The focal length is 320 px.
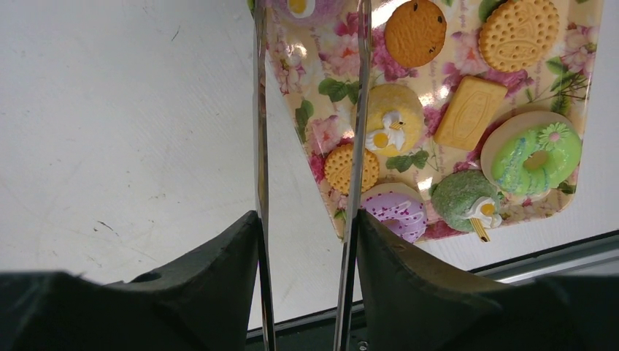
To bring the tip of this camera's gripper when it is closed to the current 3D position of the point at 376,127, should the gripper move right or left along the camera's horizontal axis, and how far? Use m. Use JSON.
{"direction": "right", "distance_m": 0.049}

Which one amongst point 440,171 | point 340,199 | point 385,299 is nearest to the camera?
point 385,299

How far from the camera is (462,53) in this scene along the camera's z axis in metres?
0.23

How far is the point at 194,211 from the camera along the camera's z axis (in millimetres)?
330

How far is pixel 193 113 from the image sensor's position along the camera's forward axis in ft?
0.88

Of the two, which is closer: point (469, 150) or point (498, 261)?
point (469, 150)

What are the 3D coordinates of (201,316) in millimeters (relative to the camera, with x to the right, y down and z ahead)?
(-23, 30, 67)

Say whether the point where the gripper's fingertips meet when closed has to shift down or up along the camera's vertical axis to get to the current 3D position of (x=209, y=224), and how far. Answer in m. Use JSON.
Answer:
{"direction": "down", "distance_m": 0.032}

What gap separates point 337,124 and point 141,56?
164 mm

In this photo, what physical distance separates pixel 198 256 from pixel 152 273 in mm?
15

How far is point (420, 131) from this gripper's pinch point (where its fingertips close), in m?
0.13

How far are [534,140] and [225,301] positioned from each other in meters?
0.24

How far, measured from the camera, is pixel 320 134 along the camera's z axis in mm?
269

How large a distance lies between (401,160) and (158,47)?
21.7 cm

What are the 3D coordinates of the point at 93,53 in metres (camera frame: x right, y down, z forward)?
(-0.170, -0.098, 0.244)

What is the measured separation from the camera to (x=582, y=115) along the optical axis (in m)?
0.23

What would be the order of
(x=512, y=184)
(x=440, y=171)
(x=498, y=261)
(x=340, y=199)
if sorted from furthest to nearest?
(x=498, y=261)
(x=340, y=199)
(x=440, y=171)
(x=512, y=184)

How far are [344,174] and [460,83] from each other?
11.4cm

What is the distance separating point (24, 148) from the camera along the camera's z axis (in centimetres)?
29.7

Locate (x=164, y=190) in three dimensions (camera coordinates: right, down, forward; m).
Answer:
(-0.147, 0.012, 0.317)

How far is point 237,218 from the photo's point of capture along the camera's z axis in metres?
0.33

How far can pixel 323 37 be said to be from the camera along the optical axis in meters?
0.23

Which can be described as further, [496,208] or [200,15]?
[496,208]

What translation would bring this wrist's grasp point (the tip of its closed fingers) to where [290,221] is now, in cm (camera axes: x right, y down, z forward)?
(-1.9, 2.8, 18.1)

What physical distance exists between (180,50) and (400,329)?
24.5 centimetres

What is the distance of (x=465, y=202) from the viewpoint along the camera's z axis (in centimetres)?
26.5
